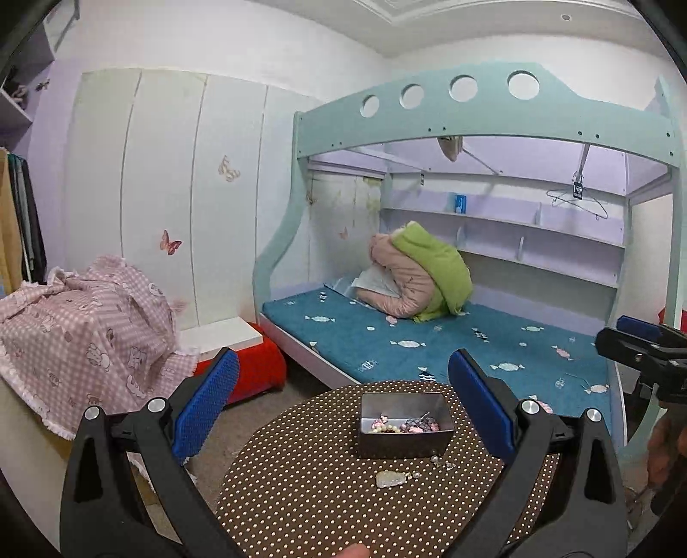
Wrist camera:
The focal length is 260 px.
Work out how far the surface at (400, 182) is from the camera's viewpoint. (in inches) Estimated at 82.0 in.
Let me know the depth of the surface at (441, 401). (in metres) Roughly 0.395 m.
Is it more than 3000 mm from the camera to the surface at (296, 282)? No.
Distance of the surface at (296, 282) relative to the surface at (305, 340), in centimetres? approx 60.3 cm
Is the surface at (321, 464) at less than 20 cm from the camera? No.
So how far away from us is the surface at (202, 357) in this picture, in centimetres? Close to 109.9 cm.
